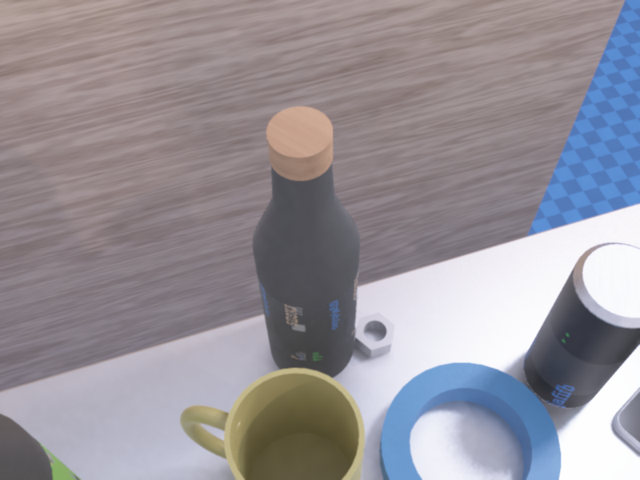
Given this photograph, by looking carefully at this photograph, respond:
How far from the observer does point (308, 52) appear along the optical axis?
2.144 feet

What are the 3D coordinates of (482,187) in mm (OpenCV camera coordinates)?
(208, -67, 942)

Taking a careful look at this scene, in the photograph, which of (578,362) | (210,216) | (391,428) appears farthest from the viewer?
(210,216)

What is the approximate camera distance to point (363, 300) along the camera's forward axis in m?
0.545

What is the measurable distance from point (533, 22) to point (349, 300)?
0.419 metres

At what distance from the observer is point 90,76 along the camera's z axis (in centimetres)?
59.9

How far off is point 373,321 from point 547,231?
0.532 feet

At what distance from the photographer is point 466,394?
0.493 metres

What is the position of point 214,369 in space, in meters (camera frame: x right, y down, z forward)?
(-0.074, 0.091, 0.518)

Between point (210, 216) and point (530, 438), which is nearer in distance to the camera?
point (530, 438)

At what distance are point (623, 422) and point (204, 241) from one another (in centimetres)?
50.3

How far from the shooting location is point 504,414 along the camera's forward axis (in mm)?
490

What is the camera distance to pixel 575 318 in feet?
1.346

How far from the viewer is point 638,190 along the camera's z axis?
1.476m

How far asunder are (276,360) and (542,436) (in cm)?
18.0

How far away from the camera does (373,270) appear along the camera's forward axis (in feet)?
3.390
